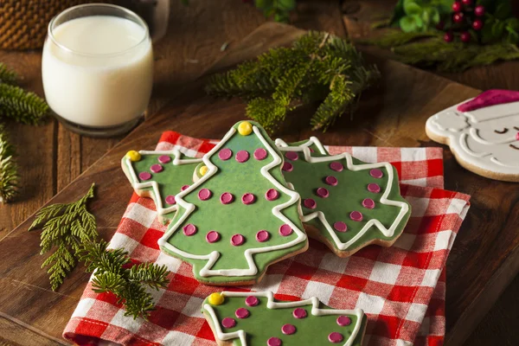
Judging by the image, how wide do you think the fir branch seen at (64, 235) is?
1.6 inches

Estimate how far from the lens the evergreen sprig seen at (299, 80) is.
32.8 inches

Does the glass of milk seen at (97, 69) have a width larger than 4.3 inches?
no

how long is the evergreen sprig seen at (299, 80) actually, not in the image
5.2 inches

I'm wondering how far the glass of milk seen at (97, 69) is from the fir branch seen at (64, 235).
5.0 inches

